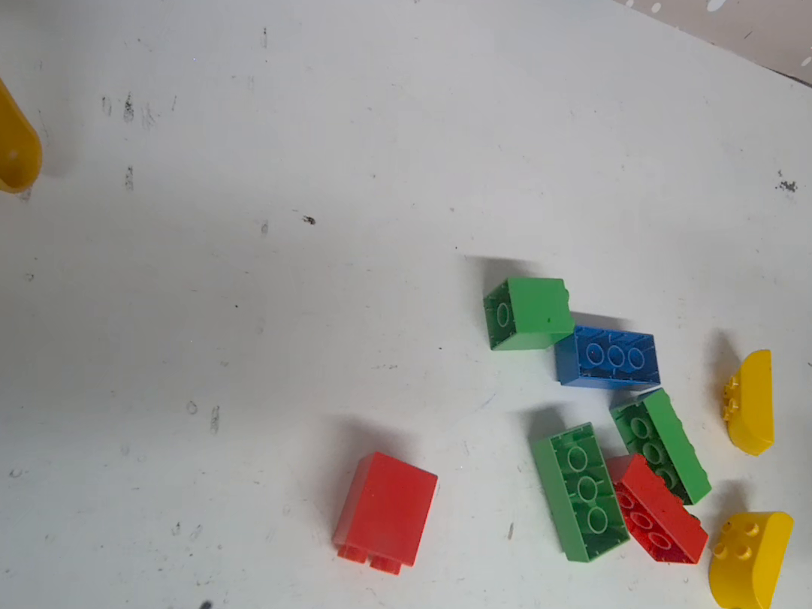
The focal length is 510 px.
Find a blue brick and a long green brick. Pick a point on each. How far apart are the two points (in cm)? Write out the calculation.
Blue brick: pixel (608, 360), depth: about 31.0 cm
Long green brick: pixel (647, 423), depth: about 30.6 cm
Difference in the image plane: about 4.2 cm
Depth difference = 31.0 - 30.6 = 0.4 cm
Straight-line distance = sqrt(difference in the image plane^2 + depth difference^2) = sqrt(4.2^2 + 0.4^2) = 4.2 cm
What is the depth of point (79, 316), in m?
0.219
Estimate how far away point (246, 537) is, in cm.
22.2
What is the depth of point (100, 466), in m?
0.207
